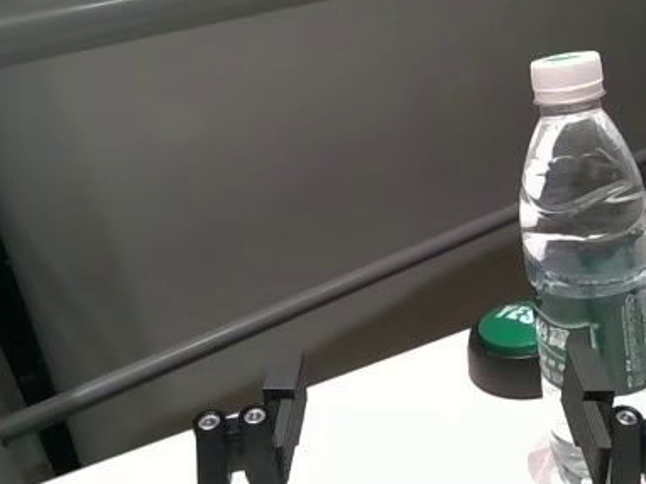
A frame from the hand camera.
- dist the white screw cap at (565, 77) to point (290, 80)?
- 67.3 cm
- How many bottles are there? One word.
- One
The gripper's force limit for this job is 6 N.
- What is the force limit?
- The gripper's force limit is 6 N.
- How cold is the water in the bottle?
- Can't tell from a photo.
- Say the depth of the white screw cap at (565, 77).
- 27.5 cm
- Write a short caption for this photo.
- A robot gripper reaches over a white table with a clear plastic bottle and a green-topped button.
